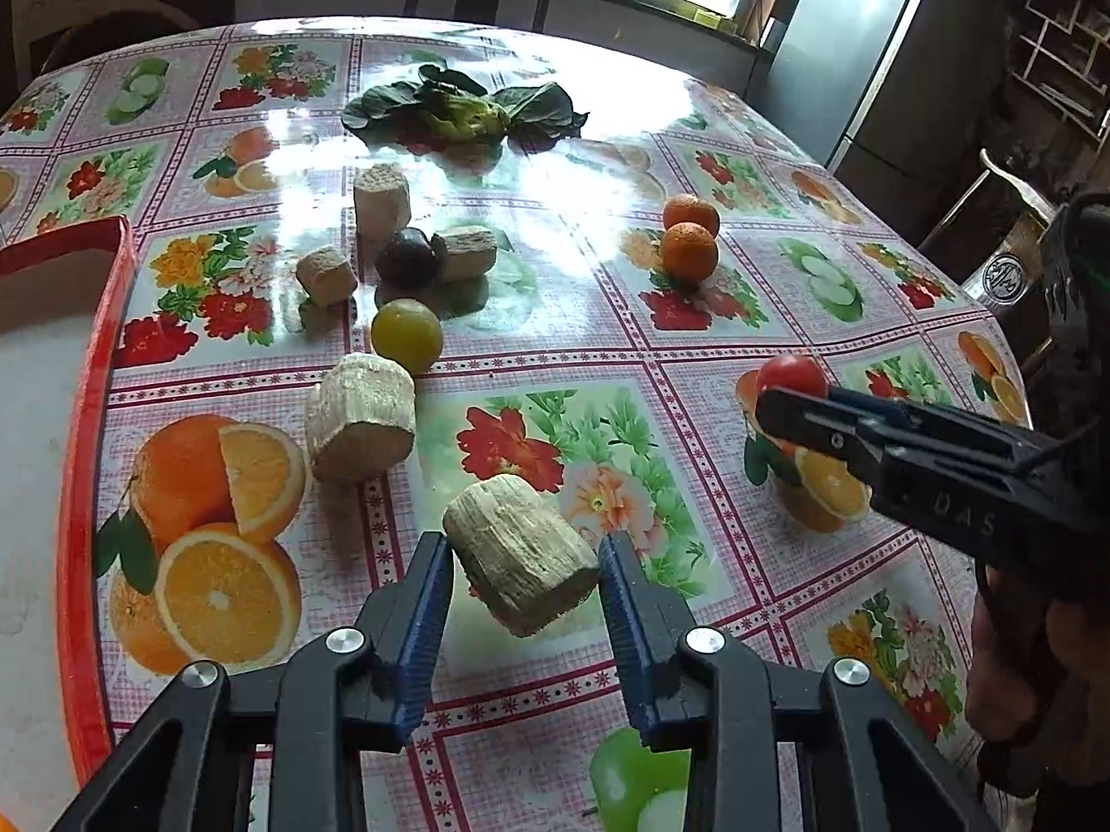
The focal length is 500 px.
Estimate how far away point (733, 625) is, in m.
0.15
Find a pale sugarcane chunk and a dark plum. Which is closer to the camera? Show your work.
Pale sugarcane chunk: pixel (520, 562), depth: about 10.7 cm
Dark plum: pixel (408, 256), depth: about 19.8 cm
Comparison: 10.7 < 19.8
Answer: pale sugarcane chunk
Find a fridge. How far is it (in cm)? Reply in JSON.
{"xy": [865, 63], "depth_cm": 89.3}
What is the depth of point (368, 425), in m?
0.13
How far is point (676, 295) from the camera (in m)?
0.26
